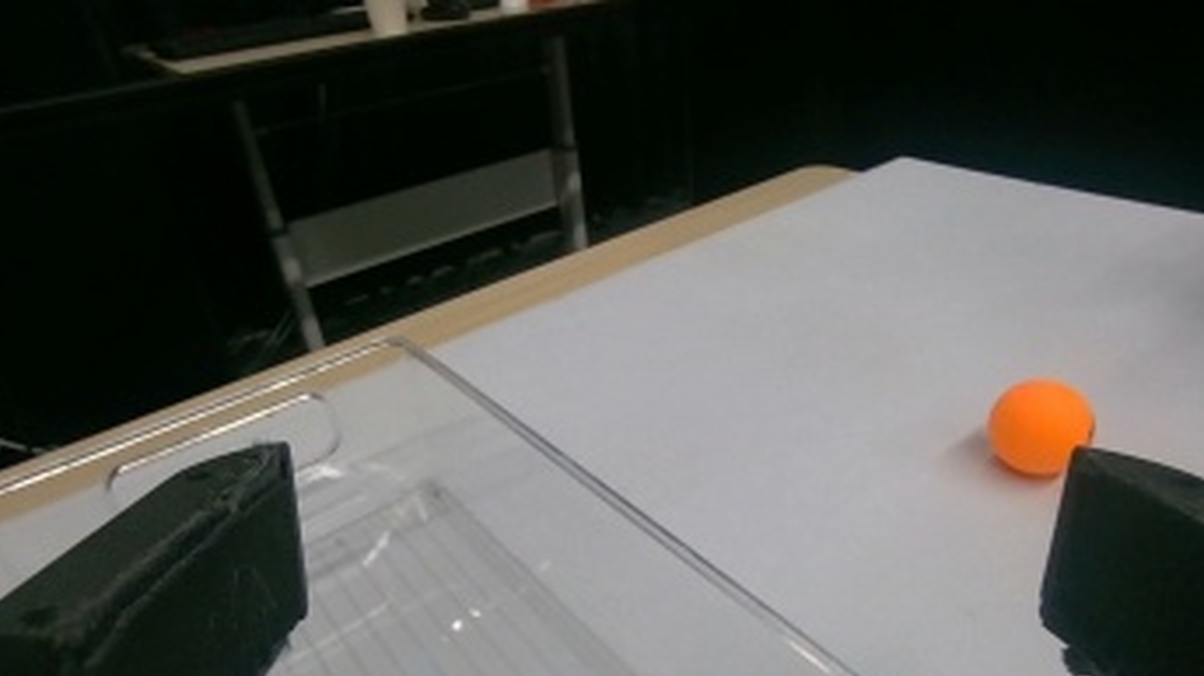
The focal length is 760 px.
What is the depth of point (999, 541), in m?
0.306
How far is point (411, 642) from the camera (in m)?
0.284
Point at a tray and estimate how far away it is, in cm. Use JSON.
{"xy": [565, 579], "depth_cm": 30.6}
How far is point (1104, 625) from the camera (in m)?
0.072
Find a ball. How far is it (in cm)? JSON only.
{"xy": [1041, 425], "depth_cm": 31.2}
